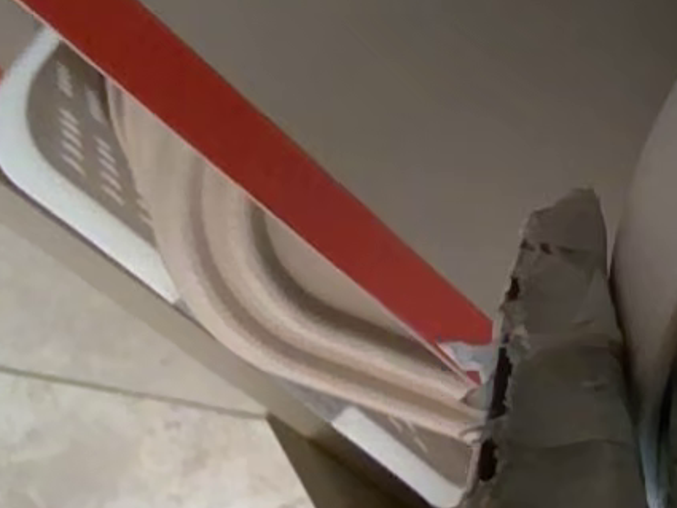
what depth is the surface at (94, 430) at
Answer:
693 mm
Looking at this photo, is the surface at (155, 169) farther from the camera than the surface at (204, 117)?
Answer:
Yes
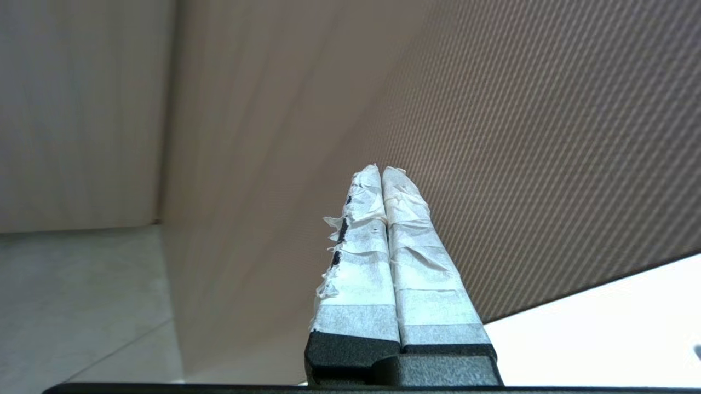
what depth is the surface at (27, 178) at
Answer:
561 mm
Looking at this photo, is the surface at (82, 203) farther from the camera than the surface at (39, 131)?
Answer:
Yes
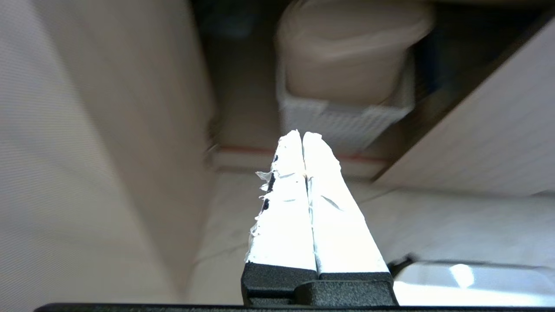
what depth is the surface at (119, 139) at
Answer:
285 mm
Looking at this photo, is the surface at (374, 62) farther from the camera than the surface at (229, 249)?
Answer:
No
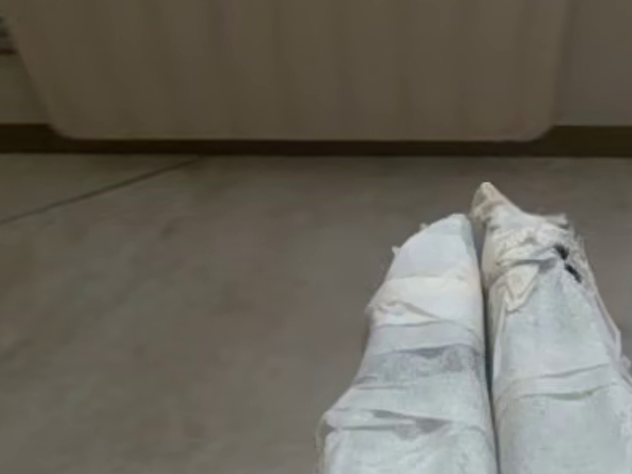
what depth is the surface at (137, 170) at
Answer:
949 mm
Looking at this photo, is the surface at (191, 434) farther from the camera than the surface at (253, 199)?
Answer:
No
